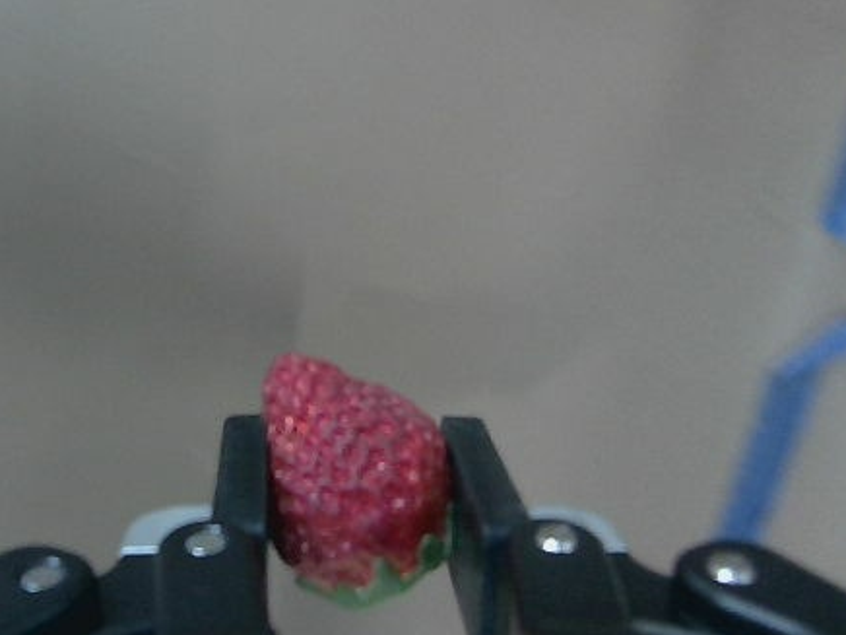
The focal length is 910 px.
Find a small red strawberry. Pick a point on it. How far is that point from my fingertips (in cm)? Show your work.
Where the fingertips would meet: pixel (356, 479), depth ≈ 15.9 cm
Small red strawberry: pixel (354, 467), depth ≈ 13.6 cm
Ahead = object depth − fingertip depth = 13.6 − 15.9 = -2.3 cm
Right of the fingertips ≈ -0.2 cm
Down from the fingertips ≈ -0.7 cm
Total distance = √(ahead² + right² + down²) = √((-2.3)² + (-0.2)² + (-0.7)²) = 2.4 cm
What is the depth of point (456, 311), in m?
0.176
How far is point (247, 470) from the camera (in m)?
0.136
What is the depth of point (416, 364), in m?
0.180
